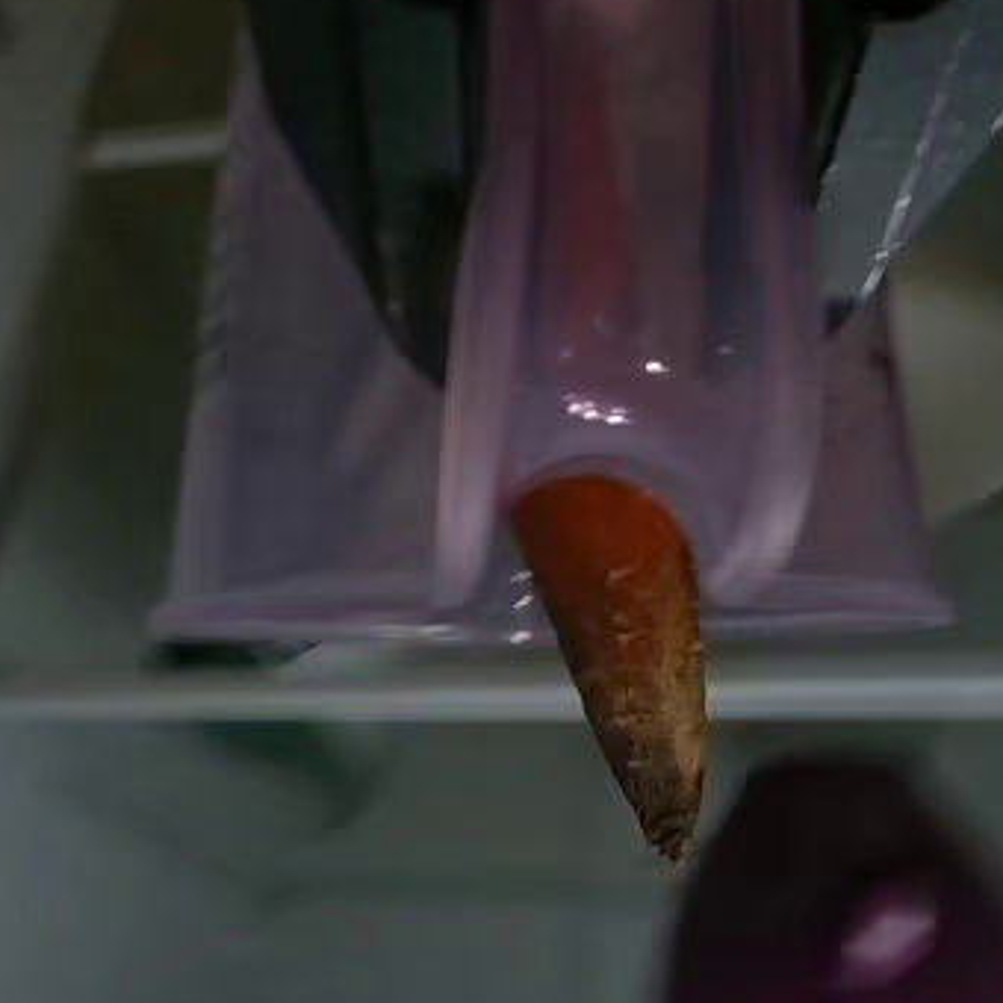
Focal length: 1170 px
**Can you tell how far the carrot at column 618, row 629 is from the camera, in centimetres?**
~7.0 centimetres

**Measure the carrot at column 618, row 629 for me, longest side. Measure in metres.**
~0.022 metres

